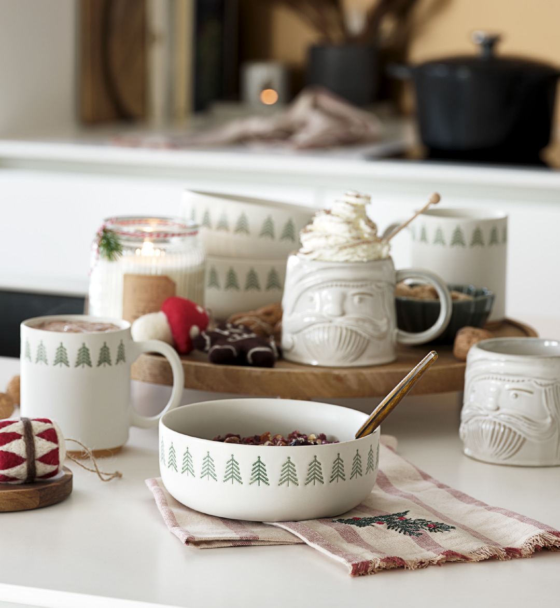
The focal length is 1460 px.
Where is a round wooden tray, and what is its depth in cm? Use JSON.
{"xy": [320, 377], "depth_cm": 120.5}
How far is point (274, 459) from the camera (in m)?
1.000
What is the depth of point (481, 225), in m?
1.358
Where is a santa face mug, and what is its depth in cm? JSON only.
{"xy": [348, 312], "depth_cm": 122.1}
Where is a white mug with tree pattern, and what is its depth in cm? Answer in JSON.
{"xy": [88, 381], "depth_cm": 113.2}
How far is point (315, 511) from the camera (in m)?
1.019
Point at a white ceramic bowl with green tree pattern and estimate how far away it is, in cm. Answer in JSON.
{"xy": [266, 466], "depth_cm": 100.1}
